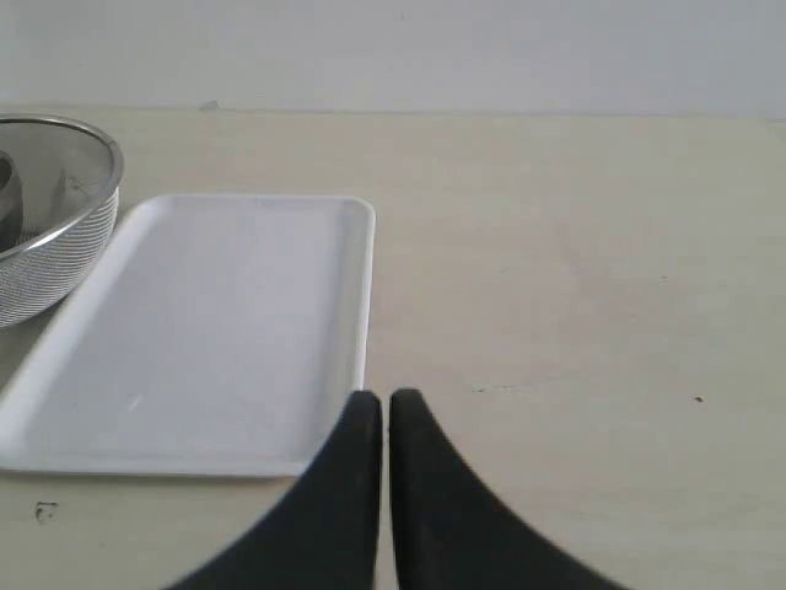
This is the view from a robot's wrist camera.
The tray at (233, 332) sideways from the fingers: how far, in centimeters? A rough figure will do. Roughly 9 cm to the left for the tray at (233, 332).
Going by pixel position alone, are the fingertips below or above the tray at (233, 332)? In the image, the fingertips are below the tray at (233, 332).
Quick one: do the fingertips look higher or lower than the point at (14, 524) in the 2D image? The fingertips are higher in the 2D image.
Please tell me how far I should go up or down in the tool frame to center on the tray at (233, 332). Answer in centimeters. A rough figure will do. The TCP, moving up or down in the end effector's frame to center on the tray at (233, 332), needs to go 10 cm down.
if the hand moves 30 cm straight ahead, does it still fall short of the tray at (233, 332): no
